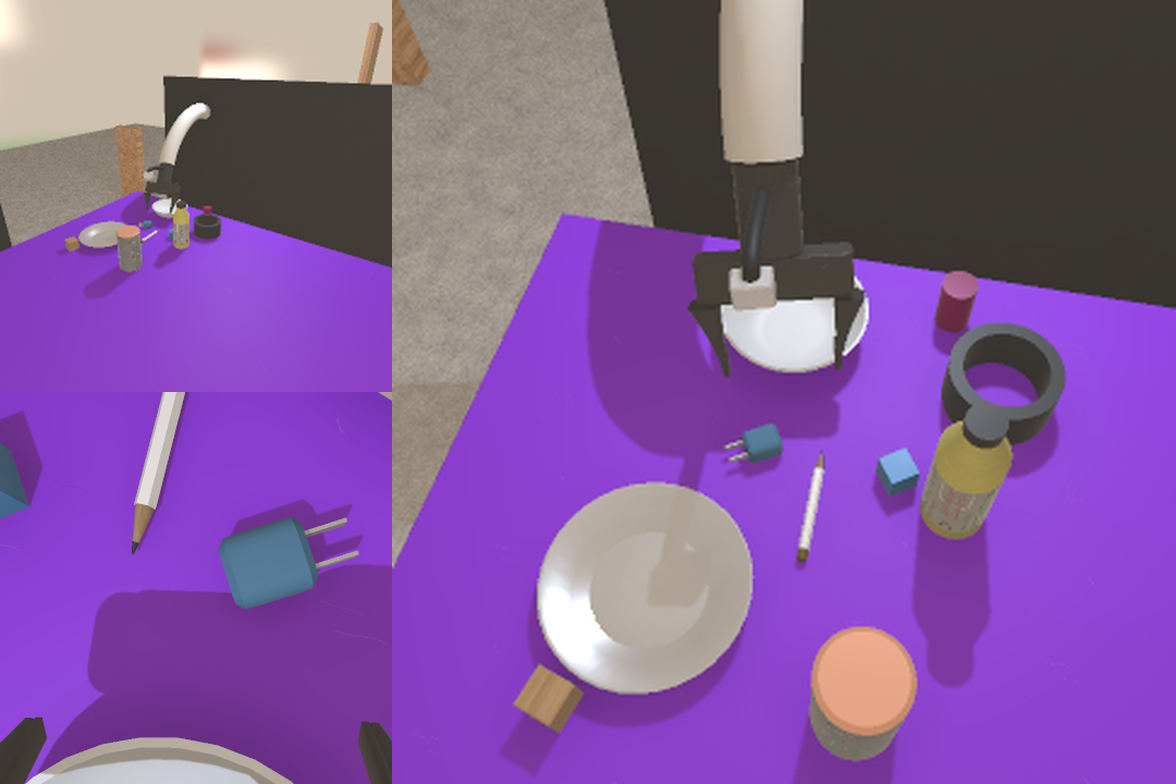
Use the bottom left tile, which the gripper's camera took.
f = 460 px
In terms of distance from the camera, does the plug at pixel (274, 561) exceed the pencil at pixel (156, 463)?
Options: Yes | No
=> No
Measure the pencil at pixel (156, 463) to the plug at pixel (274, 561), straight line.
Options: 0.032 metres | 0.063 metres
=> 0.063 metres
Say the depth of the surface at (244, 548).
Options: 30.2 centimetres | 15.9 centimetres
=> 15.9 centimetres
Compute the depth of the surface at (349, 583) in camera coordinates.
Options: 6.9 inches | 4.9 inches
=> 6.9 inches
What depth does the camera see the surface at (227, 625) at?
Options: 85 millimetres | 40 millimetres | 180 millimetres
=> 180 millimetres
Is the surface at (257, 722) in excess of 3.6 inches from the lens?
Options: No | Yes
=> Yes
